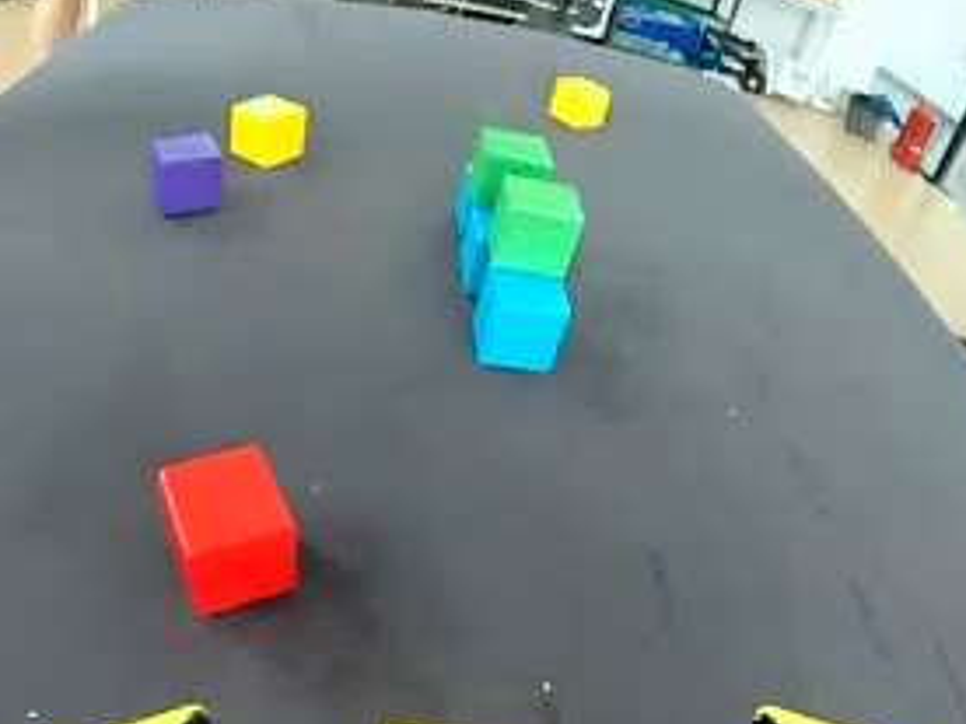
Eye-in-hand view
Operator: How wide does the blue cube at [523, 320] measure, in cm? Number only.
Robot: 3.3
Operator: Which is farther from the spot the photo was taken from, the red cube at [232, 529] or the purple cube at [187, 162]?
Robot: purple cube
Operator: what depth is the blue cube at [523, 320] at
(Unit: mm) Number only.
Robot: 277
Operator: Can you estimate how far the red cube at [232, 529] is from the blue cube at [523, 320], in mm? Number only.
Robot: 144
